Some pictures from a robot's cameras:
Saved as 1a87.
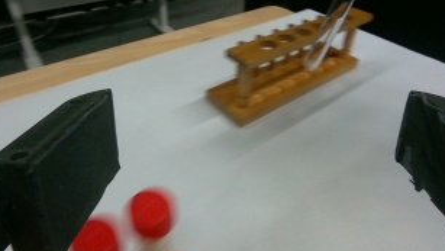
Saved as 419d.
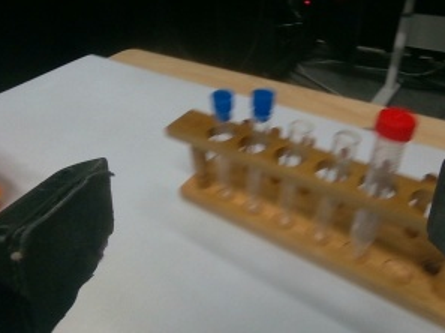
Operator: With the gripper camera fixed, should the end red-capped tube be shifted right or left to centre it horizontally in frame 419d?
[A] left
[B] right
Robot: [A] left
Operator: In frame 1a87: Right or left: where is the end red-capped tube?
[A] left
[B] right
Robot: [A] left
